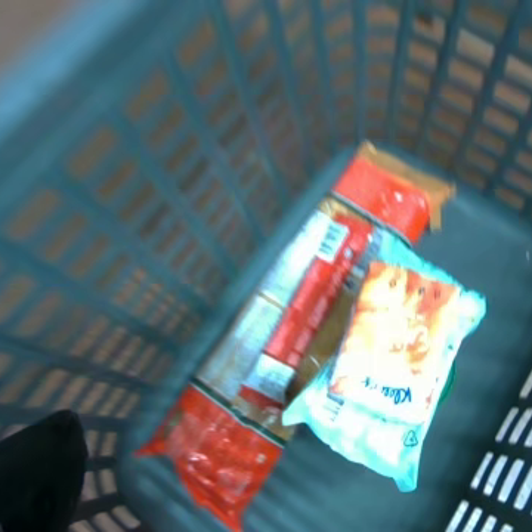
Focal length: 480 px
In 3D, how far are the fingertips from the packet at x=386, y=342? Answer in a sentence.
Measured from the fingertips, the packet at x=386, y=342 is 21 centimetres away.

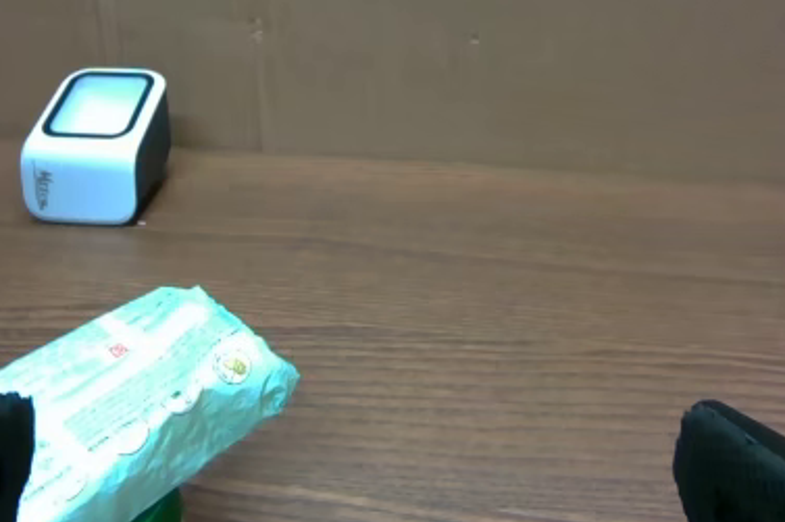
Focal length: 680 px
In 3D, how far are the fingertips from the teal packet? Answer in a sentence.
Measured from the fingertips, the teal packet is 13 centimetres away.

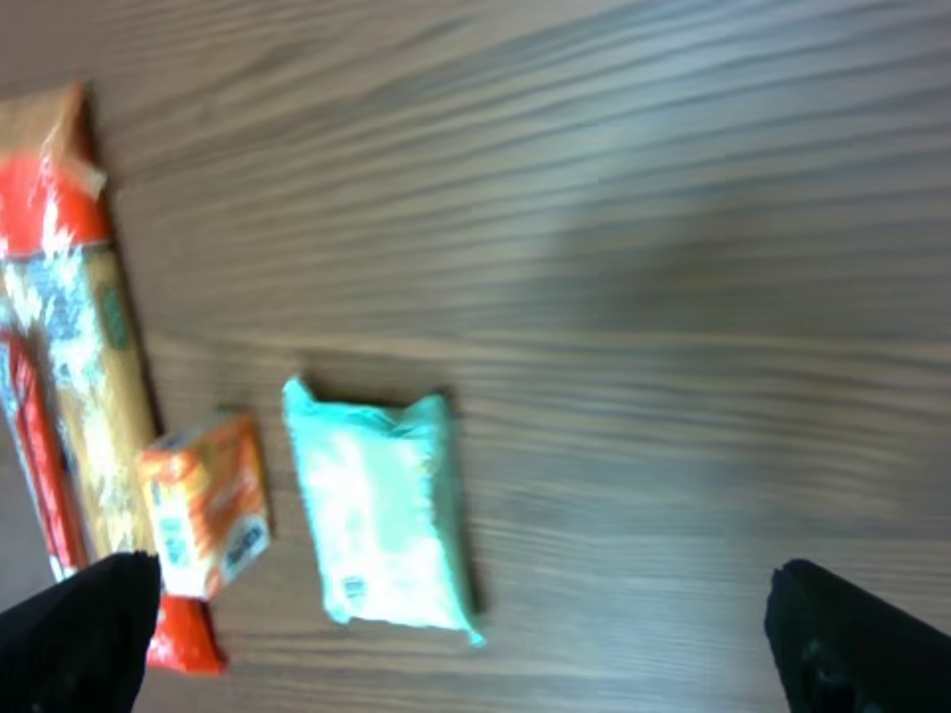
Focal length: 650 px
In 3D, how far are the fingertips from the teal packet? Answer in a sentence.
Measured from the fingertips, the teal packet is 18 centimetres away.

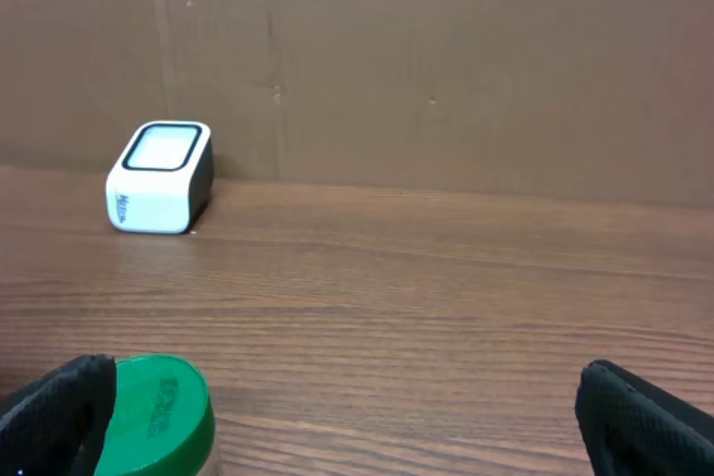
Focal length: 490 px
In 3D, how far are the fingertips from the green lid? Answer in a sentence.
Measured from the fingertips, the green lid is 12 centimetres away.

